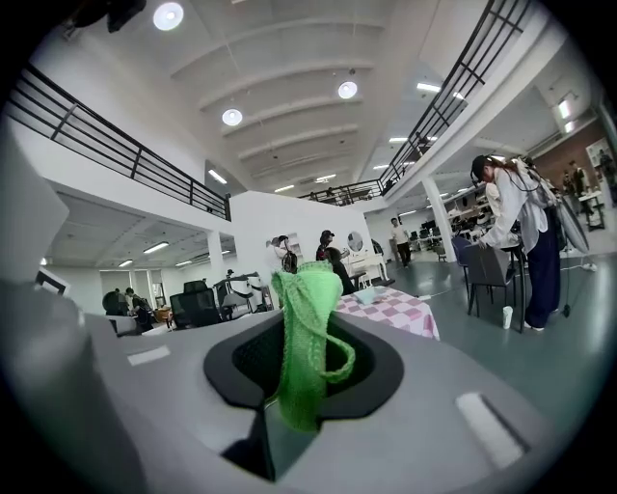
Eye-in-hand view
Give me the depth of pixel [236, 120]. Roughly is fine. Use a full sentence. Pixel [236, 120] has a depth from the camera of 300 centimetres.
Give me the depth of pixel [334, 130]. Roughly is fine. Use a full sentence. Pixel [334, 130] has a depth from the camera of 560 centimetres.
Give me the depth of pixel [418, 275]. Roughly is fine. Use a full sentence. Pixel [418, 275] has a depth from the camera of 317 centimetres.
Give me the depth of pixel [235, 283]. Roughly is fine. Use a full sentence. Pixel [235, 283] has a depth from the camera of 277 centimetres.
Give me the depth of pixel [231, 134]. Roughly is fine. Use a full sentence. Pixel [231, 134] has a depth from the camera of 463 centimetres.
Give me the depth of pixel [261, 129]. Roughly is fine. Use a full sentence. Pixel [261, 129] has a depth from the camera of 488 centimetres.
